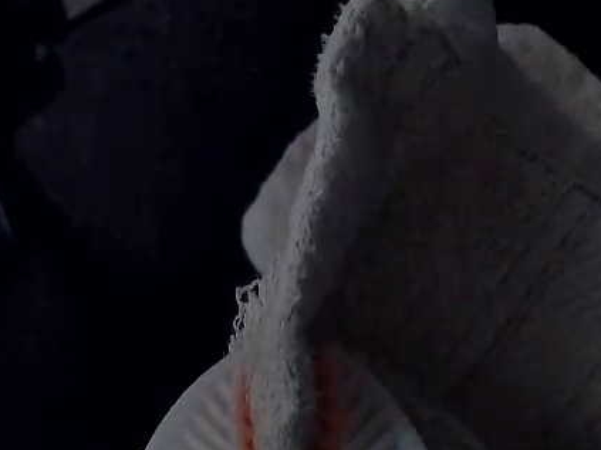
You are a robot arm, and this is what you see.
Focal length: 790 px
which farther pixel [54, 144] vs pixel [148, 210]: Pixel [54, 144]
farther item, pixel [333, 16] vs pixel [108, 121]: Pixel [108, 121]
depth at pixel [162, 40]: 30.7 cm
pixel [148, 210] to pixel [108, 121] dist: 5.1 cm
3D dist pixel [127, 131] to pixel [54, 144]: 4.7 cm
